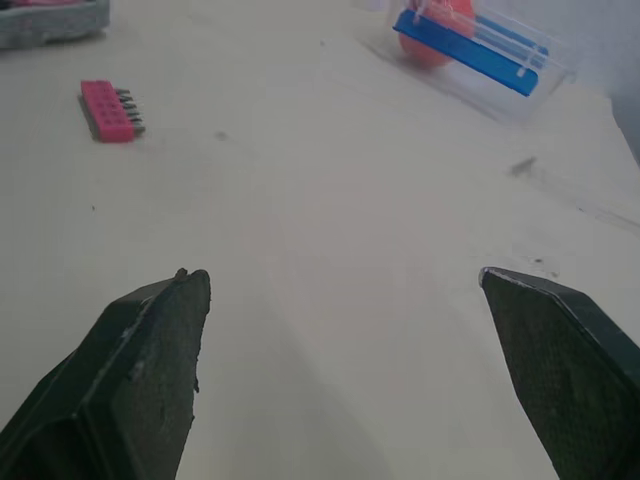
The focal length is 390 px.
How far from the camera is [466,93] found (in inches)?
15.59

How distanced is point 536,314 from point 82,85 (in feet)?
0.80

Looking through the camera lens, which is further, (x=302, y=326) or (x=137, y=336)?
(x=302, y=326)

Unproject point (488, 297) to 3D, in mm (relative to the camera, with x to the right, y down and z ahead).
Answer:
(43, 13, 99)

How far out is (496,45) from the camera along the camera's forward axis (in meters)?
0.40

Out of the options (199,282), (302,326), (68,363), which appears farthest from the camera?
(302,326)

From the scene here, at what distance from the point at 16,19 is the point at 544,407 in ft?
1.00

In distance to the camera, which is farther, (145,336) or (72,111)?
(72,111)

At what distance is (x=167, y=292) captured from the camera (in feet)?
0.25

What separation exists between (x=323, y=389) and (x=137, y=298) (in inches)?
3.15

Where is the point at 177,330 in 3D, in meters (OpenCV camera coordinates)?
(-0.028, 0.016, 0.076)

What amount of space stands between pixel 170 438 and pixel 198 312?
0.03 meters

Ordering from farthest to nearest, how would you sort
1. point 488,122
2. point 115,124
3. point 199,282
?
point 488,122 → point 115,124 → point 199,282

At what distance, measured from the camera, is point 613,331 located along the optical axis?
0.06 meters

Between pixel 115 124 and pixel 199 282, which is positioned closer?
pixel 199 282

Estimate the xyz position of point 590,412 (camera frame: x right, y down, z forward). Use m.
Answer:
(0.043, 0.027, 0.062)

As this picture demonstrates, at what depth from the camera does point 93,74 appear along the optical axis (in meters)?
0.23

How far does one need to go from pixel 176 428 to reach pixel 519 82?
47.3 centimetres

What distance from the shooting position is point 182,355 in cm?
7.8

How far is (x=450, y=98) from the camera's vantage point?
379 mm

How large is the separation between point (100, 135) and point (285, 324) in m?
0.14

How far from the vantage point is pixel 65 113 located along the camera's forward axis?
0.20 meters

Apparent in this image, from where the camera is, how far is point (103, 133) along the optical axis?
0.644 ft
